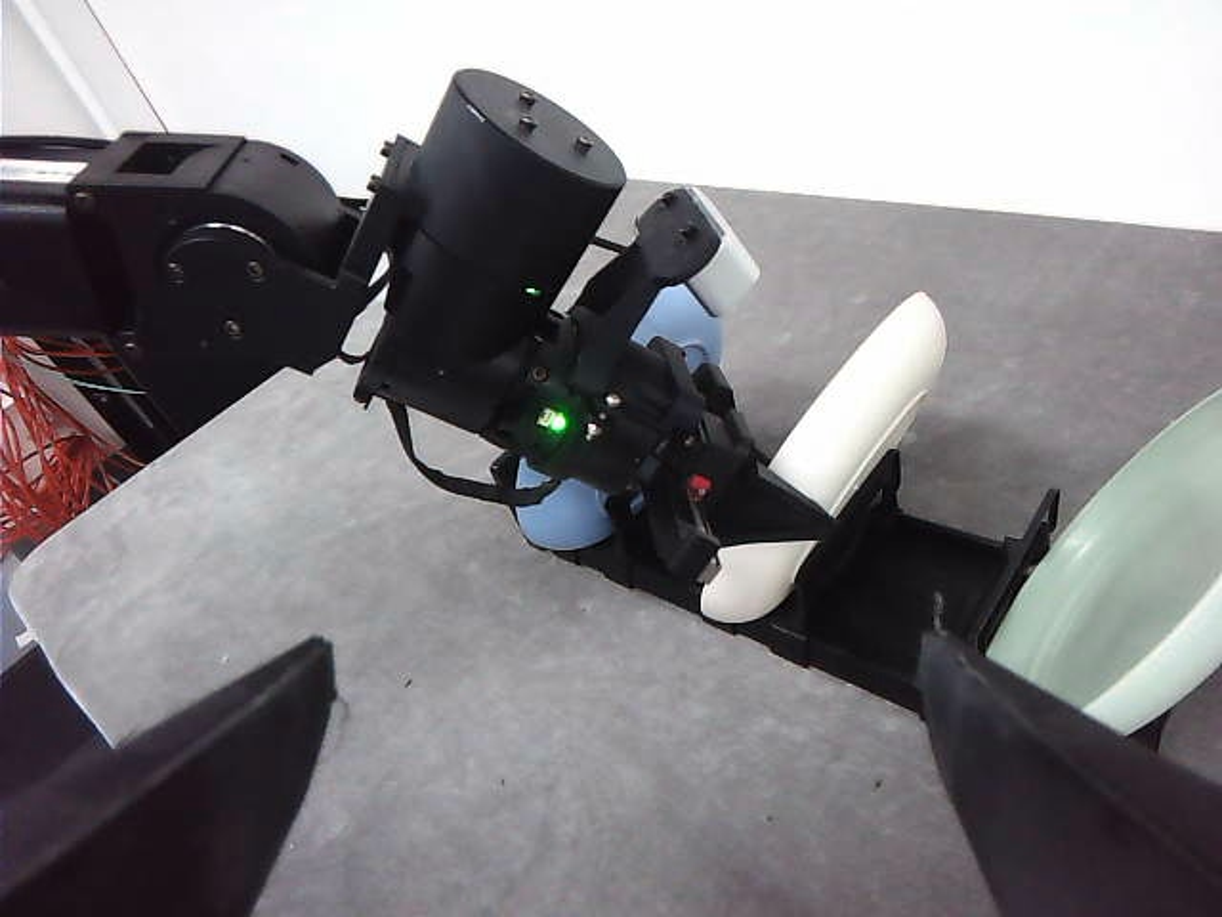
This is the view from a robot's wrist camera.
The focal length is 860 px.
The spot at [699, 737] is 0.0 cm above the table.
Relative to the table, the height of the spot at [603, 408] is 22.1 cm.
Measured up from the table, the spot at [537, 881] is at 0.0 cm.
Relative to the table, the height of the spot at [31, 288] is 33.8 cm.
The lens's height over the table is 42.0 cm.
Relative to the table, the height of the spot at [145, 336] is 31.0 cm.
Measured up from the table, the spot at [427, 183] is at 32.4 cm.
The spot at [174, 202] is 34.7 cm above the table.
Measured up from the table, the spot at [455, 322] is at 27.7 cm.
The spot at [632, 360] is 22.8 cm above the table.
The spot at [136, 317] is 31.7 cm above the table.
